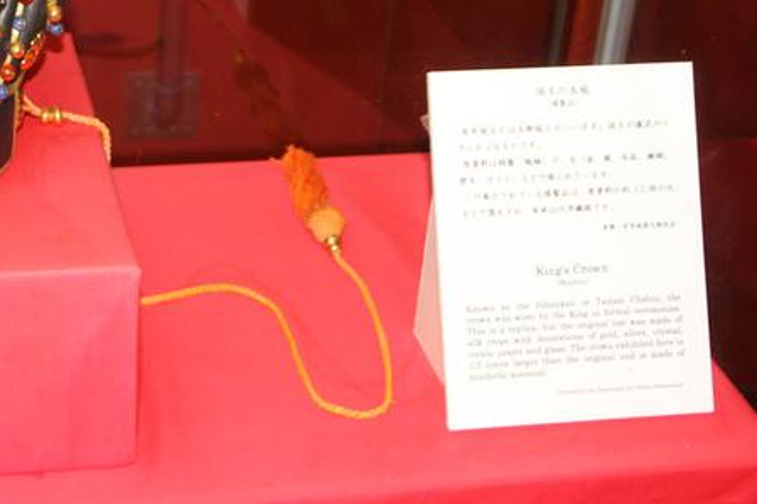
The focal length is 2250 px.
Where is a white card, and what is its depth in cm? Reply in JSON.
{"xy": [569, 245], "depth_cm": 160.1}
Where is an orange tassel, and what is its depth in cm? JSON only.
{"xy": [312, 196], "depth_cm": 186.2}
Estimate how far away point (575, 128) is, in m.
1.595
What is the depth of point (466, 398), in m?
1.608
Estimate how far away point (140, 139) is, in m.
2.164
